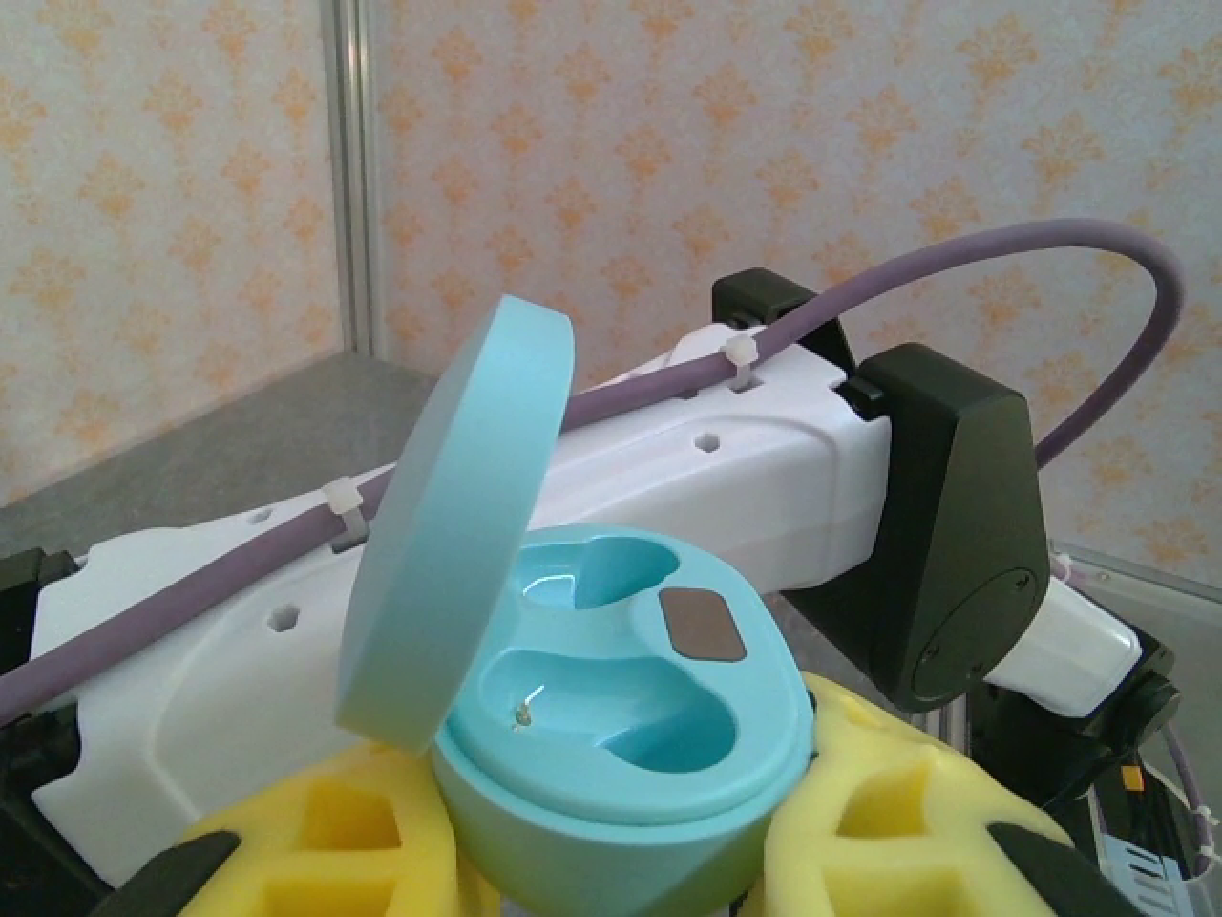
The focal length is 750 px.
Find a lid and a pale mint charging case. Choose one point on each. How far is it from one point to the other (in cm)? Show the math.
Lid: pixel (461, 497), depth ≈ 6.1 cm
Pale mint charging case: pixel (600, 686), depth ≈ 7.9 cm
Gap in the image plane ≈ 2.4 cm
Depth gap = 7.9 − 6.1 = 1.8 cm
Total distance = √(gap in the image plane² + depth gap²) = √(2.4² + 1.8²) = 3.0 cm
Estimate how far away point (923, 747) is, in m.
0.073
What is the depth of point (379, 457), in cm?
72.7
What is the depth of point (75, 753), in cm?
11.7
